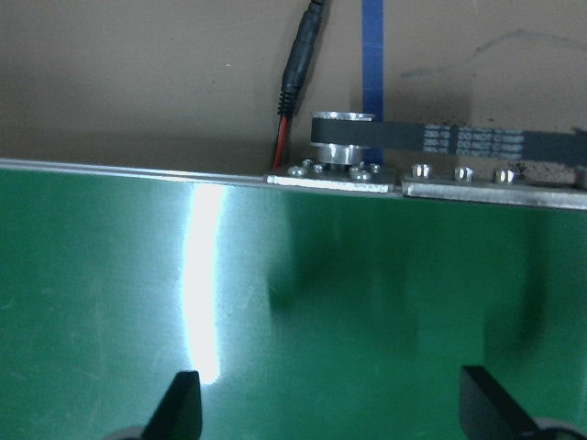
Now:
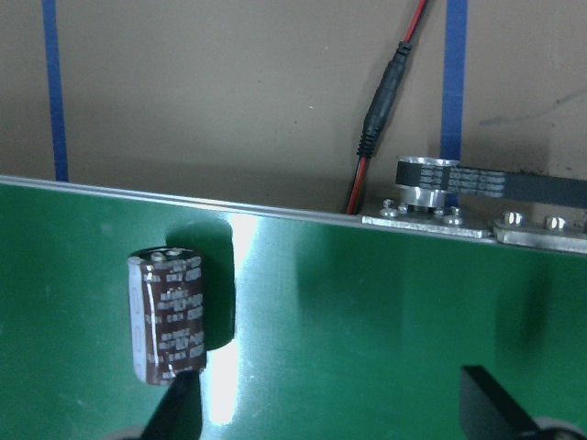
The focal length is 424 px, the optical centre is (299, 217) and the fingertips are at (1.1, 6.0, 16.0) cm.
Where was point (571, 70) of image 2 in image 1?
[491, 15]
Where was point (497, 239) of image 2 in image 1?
[402, 193]
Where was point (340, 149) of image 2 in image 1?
[261, 109]
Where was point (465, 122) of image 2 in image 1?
[386, 75]
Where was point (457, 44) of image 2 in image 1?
out of view
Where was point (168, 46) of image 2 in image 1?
[73, 2]
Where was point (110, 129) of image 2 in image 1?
[21, 97]
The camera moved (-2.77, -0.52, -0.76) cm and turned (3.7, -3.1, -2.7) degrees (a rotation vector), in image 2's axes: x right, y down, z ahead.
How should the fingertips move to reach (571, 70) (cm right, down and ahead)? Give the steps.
In image 1: (491, 15)
Lens distortion: small
Without the rotation = (491, 15) rotated by (-3.7, 3.1, 2.7) degrees = (522, 52)
Shift in x = 522 - 571 = -49 px
Pixels from centre = 522 - 299 = 223 px
Depth = (focal length * move right - pixels from centre * move ahead) / shift = (424 * (-2.77) - 223 * (-0.76)) / (-49) = (-1174.48 - (-169.48)) / (-49) = -1005 / (-49) = 20.5 cm
Right of the camera = (x - centre x) * depth / focal length = (571 - 299) * 20.5 / 424 = 13.2 cm
Down from the camera = (y - centre y) * depth / focal length = (70 - 217) * 20.5 / 424 = -7.1 cm
From the fingertips = (right, down, depth) - fingertips = (13.2, -7.1, 20.5) - (1.1, 6.0, 16.0) = (12.1, -13.1, 4.5) cm
Between the fingers? no
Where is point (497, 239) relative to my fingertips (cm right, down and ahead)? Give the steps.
In image 1: (402, 193)
Lens distortion: small
Without the rotation = (402, 193) rotated by (-3.7, 3.1, 2.7) degrees = (427, 226)
Shift in x = 427 - 497 = -70 px
Pixels from centre = 427 - 299 = 128 px
Depth = (focal length * move right - pixels from centre * move ahead) / shift = (424 * (-2.77) - 128 * (-0.76)) / (-70) = (-1174.48 - (-97.28)) / (-70) = -1077.2 / (-70) = 15.4 cm
Right of the camera = (x - centre x) * depth / focal length = (497 - 299) * 15.4 / 424 = 7.2 cm
Down from the camera = (y - centre y) * depth / focal length = (239 - 217) * 15.4 / 424 = 0.8 cm
From the fingertips = (right, down, depth) - fingertips = (7.2, 0.8, 15.4) - (1.1, 6.0, 16.0) = (6.1, -5.2, -0.6) cm
Between the fingers? no
